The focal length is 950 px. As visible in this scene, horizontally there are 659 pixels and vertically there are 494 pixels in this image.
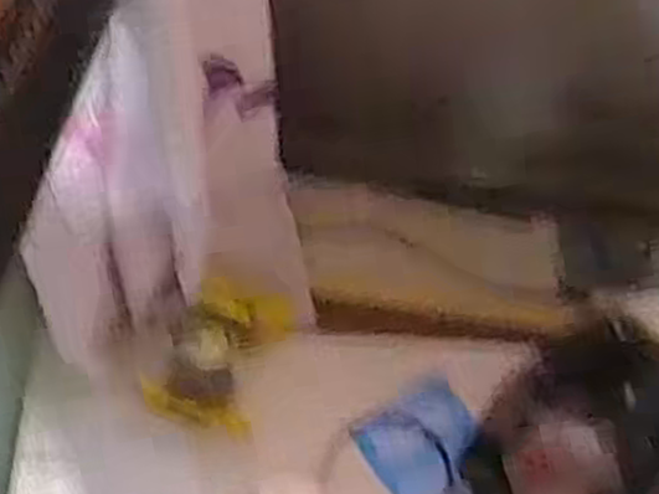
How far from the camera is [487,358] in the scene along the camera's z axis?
101.9cm

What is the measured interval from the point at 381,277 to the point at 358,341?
75 millimetres

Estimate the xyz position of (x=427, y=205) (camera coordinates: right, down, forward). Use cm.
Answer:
(10.4, -4.2, 103.9)

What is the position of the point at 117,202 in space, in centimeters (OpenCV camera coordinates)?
(-19.2, -3.9, 86.4)

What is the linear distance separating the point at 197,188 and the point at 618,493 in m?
0.461

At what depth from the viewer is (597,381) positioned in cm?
84.7

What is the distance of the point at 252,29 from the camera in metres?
0.790

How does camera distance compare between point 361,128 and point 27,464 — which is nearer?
point 27,464

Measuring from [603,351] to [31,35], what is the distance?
0.551 meters

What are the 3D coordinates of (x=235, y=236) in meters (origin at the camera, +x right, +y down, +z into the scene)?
(-0.100, -0.010, 1.012)

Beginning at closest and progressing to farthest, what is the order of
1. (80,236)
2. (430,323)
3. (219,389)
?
(80,236) < (219,389) < (430,323)

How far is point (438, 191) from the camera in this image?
102.7 cm

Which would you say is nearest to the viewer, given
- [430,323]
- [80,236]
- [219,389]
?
[80,236]

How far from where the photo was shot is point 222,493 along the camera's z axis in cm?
94.7

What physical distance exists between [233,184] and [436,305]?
26.5 centimetres

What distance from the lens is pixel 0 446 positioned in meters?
0.949

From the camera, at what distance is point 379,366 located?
3.433 ft

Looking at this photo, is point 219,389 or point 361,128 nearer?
point 219,389

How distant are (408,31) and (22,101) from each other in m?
0.550

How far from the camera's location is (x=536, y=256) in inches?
44.54

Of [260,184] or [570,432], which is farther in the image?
[260,184]

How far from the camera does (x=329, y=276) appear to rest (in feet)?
3.480

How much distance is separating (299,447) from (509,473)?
219mm
